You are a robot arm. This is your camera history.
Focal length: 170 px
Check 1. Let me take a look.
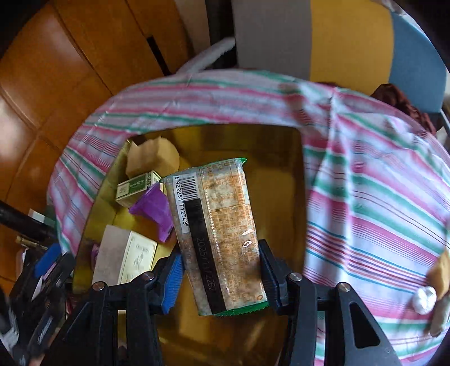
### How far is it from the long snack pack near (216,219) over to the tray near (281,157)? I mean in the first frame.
16.0 cm

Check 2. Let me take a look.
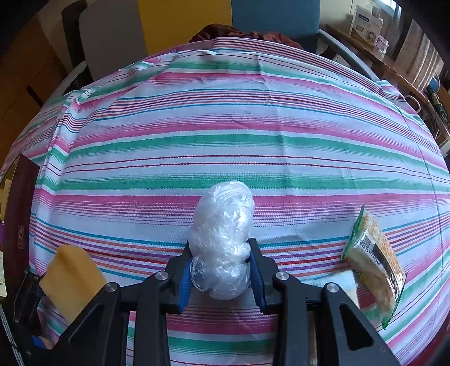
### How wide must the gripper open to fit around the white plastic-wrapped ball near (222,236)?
3.7 cm

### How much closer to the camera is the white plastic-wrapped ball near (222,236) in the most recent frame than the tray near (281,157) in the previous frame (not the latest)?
12.1 cm

